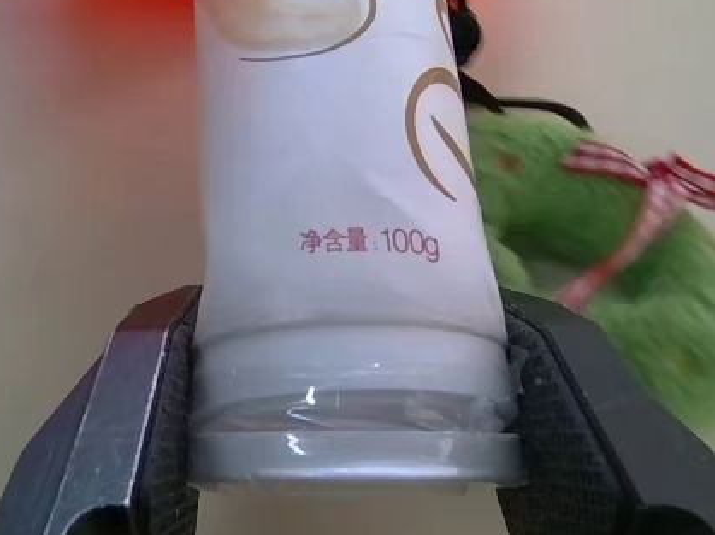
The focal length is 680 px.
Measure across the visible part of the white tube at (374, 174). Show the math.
Actual size ≈ 3.7 cm
Edge pixels: (202, 176), (473, 173)
Size in the image = sqrt((473 - 202)^2 + (176 - 173)^2) = 271 px
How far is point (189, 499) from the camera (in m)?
0.076
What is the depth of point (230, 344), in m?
0.077
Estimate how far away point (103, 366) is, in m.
0.072
